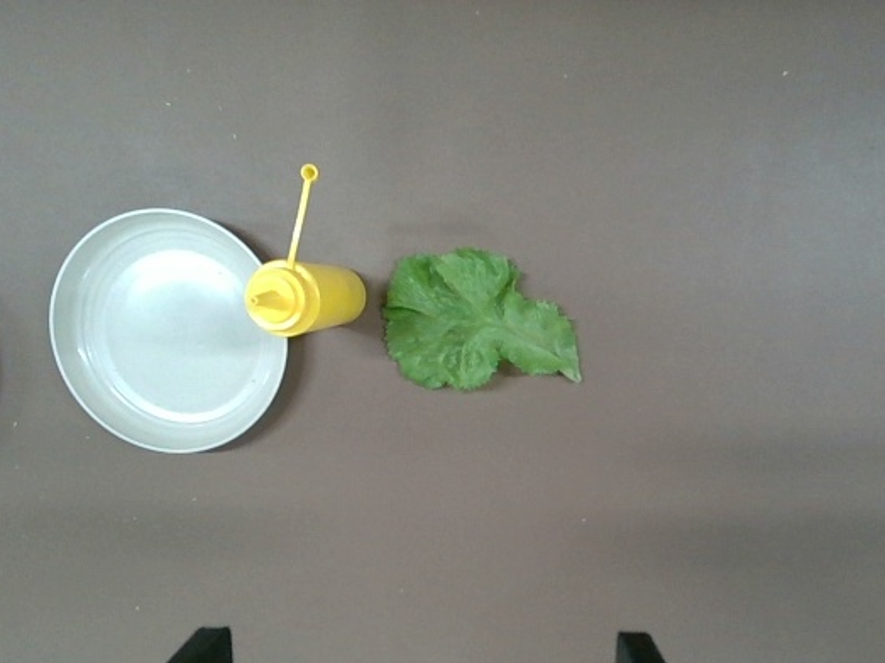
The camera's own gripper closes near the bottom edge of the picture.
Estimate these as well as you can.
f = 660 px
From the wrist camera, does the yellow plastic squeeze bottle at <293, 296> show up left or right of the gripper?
Left
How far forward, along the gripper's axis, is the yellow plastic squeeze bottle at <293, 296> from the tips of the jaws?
About 9.4 inches
